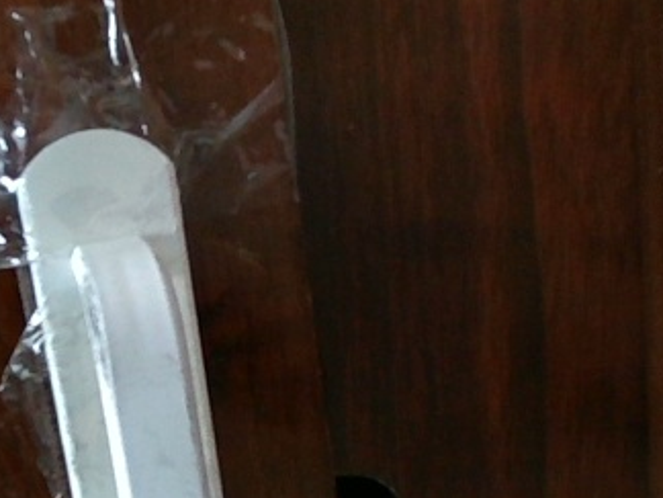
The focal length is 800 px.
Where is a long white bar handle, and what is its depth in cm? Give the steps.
Position in the image: (101, 208)
Endpoints: (63, 440), (208, 419)
Apparent span = √((208 − 63)² + (440 − 419)²) = 147 px
Physical span ≈ 2.7 cm
Distance from the camera = focal length × physical span / apparent span = 800 × 2.7 / 147 = 14.7 cm
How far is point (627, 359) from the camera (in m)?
0.245
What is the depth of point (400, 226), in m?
0.201
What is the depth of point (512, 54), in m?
0.206
